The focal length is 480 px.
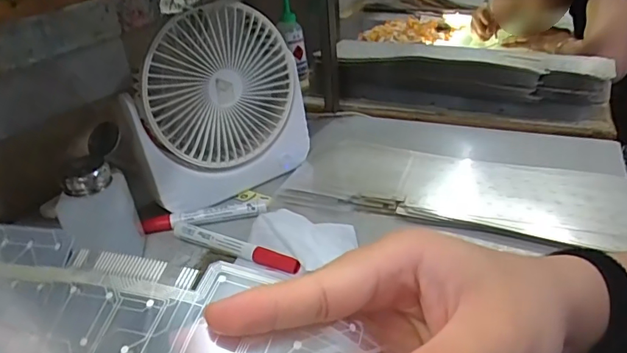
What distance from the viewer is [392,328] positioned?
198mm

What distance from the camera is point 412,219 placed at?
1.594ft

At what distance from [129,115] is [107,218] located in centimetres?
10.1

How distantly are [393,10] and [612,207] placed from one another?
4.045 feet

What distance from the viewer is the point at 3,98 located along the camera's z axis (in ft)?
1.830

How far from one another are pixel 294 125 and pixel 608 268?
0.395 m

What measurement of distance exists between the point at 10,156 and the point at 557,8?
4.373 feet

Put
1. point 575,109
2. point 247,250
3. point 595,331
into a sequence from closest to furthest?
point 595,331, point 247,250, point 575,109

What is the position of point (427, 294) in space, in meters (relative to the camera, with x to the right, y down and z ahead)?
(0.044, 0.045, 0.182)

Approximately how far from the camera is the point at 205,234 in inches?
18.36

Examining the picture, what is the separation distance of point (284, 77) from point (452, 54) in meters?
0.322

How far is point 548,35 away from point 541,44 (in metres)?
0.034

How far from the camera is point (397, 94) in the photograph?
780mm

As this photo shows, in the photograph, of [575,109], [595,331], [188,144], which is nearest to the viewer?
[595,331]

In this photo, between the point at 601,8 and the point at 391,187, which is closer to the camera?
the point at 391,187

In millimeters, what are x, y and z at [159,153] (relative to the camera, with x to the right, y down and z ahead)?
(-153, -22, 490)

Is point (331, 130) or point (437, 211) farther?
point (331, 130)

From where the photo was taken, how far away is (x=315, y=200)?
526 millimetres

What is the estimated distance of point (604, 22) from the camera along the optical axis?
0.856m

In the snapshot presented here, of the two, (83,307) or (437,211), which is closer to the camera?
(83,307)

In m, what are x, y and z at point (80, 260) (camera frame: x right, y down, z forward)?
(-0.099, 0.035, 0.207)

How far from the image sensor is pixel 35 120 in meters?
0.598

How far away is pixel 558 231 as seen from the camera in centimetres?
43.4
